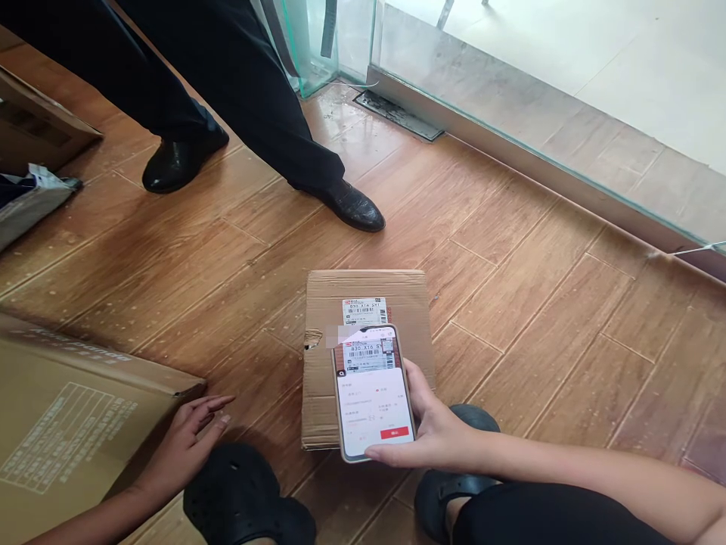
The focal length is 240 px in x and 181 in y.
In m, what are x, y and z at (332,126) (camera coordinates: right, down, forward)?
(-0.082, -0.522, 0.640)

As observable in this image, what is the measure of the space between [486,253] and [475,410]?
436mm

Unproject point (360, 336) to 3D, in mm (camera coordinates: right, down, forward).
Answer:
(-3, 94, 262)

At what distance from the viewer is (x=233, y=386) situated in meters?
0.475

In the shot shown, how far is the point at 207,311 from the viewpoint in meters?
0.509

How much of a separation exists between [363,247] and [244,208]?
307mm

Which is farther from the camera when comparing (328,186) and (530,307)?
(530,307)

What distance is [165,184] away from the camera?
547mm

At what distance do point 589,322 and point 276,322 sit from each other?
733mm

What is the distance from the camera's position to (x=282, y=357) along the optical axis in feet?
1.608

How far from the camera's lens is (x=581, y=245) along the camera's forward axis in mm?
597

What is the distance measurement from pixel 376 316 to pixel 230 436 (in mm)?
417

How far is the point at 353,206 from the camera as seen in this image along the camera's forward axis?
1.729 ft

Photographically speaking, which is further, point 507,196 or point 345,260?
point 507,196

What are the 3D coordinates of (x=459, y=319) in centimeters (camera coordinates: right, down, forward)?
(21.7, 14.1, 52.7)

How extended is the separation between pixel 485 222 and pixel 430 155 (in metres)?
0.278

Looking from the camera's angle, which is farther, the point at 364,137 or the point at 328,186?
the point at 364,137

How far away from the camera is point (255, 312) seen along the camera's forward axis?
516 mm

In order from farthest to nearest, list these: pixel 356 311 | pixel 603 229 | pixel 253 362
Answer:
pixel 603 229 → pixel 253 362 → pixel 356 311

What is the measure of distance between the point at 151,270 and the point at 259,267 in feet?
0.743

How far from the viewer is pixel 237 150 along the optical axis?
60.3 cm

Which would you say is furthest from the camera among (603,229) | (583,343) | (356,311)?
(603,229)

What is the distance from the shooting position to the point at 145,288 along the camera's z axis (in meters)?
0.515
